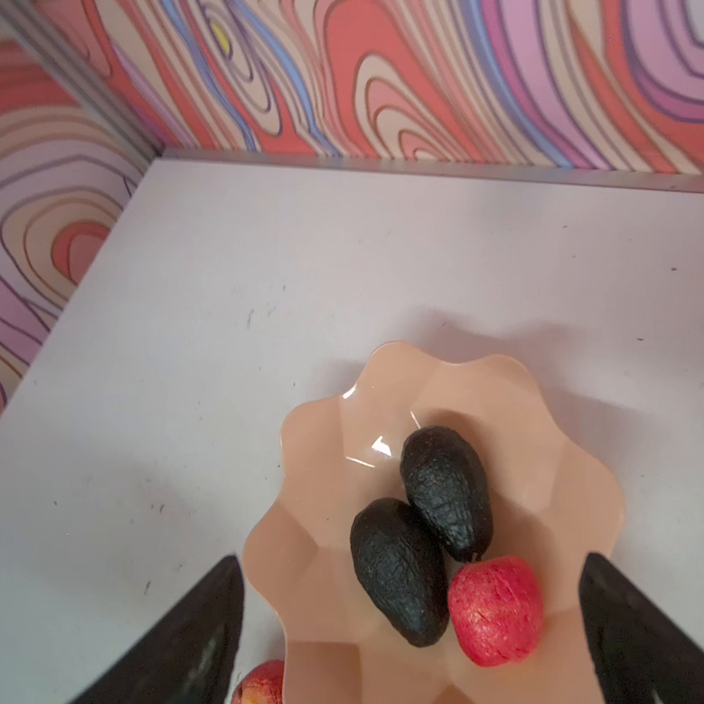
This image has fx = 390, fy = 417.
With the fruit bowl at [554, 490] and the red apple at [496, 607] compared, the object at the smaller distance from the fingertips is the red apple.
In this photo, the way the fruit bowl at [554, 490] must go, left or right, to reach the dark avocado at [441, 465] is left.
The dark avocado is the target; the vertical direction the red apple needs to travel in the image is up.
